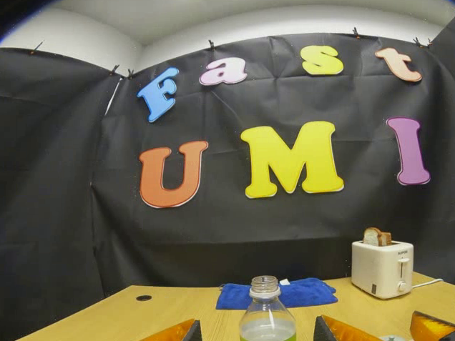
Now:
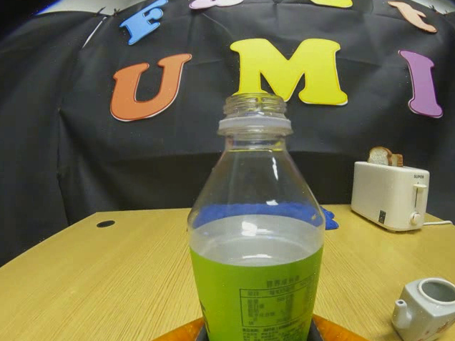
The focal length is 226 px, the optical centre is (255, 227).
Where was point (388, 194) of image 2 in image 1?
[377, 270]
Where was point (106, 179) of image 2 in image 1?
[138, 256]
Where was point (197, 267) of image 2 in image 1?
out of view
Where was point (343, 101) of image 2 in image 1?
[340, 186]
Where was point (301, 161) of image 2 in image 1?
[307, 245]
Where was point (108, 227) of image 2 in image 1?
[146, 301]
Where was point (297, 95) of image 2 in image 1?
[301, 185]
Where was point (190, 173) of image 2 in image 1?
[214, 257]
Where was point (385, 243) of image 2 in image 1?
[376, 310]
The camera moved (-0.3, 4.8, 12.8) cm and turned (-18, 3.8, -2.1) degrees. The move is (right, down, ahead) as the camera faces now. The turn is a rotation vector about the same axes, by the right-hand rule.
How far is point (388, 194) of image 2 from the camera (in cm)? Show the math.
Match in image 1: (377, 270)
Lens distortion: too large to triangulate
Depth by eye ≈ 40.0 cm
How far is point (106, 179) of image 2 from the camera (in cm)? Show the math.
Match in image 1: (138, 256)
Lens distortion: too large to triangulate
Depth by eye ≈ 60.0 cm
